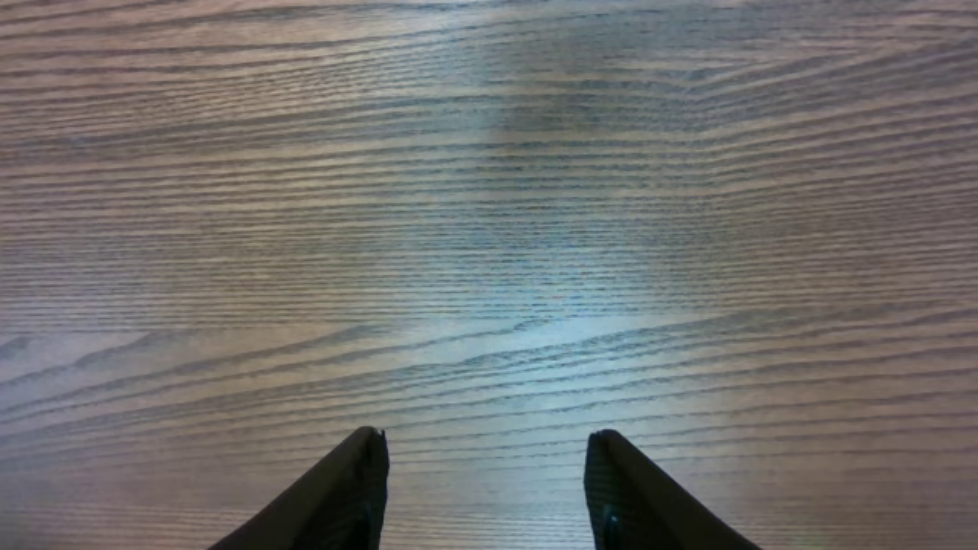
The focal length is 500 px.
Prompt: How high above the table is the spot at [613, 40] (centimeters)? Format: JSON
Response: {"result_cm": 0.0}

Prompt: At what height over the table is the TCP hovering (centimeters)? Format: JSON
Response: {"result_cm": 10.8}

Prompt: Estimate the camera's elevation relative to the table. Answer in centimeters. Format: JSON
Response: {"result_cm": 17.8}

